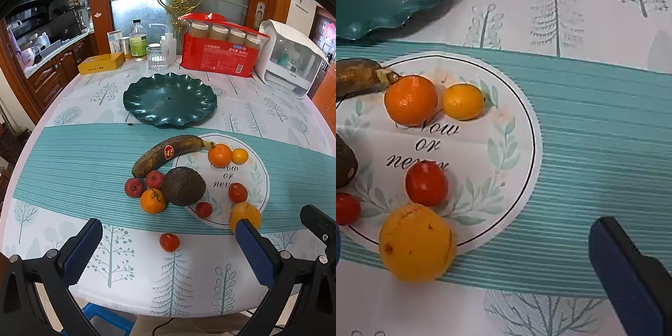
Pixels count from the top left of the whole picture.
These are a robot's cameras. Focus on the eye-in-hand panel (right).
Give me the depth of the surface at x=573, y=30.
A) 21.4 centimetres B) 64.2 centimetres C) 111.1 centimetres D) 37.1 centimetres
D)
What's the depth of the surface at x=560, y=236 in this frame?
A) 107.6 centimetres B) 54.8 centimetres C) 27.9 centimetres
C)
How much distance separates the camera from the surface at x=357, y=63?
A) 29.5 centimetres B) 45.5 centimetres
A)
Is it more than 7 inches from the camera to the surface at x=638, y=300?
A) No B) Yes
A)
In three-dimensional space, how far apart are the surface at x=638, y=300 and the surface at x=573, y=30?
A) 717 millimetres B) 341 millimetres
B)
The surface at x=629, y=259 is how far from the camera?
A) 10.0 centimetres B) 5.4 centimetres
A)
